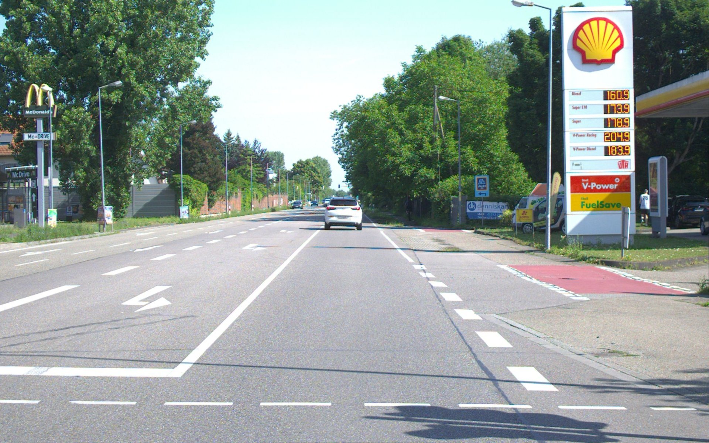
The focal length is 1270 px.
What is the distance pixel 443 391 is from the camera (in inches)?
392

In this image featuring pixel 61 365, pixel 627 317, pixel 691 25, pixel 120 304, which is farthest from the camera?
pixel 691 25

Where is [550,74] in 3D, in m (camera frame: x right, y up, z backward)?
(10.55, 7.58, -67.44)

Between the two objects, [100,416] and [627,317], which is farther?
[627,317]

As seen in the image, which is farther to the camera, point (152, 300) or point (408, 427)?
point (152, 300)

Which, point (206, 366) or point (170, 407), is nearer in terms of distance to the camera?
point (170, 407)

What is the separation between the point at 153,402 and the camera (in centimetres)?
936

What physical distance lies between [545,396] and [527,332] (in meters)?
4.67

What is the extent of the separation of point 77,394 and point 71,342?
331 centimetres

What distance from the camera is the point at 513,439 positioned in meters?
8.00

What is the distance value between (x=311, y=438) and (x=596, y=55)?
30417 millimetres

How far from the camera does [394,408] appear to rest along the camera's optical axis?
9.19 m

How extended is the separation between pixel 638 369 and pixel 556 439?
3.64 m

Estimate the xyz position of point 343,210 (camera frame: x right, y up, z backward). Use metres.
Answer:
(-0.43, 0.32, -60.53)

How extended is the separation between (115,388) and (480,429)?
317 centimetres

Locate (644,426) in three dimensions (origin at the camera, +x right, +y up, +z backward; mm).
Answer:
(1998, -1418, -8638)

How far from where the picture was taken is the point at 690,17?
2572 inches

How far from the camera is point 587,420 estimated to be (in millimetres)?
8822

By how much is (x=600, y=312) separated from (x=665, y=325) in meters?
1.91

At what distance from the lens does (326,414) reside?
8815 millimetres

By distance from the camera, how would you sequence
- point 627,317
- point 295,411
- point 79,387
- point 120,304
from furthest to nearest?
point 120,304 > point 627,317 > point 79,387 > point 295,411

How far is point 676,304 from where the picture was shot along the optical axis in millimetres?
18175

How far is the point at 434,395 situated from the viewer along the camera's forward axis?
32.3ft
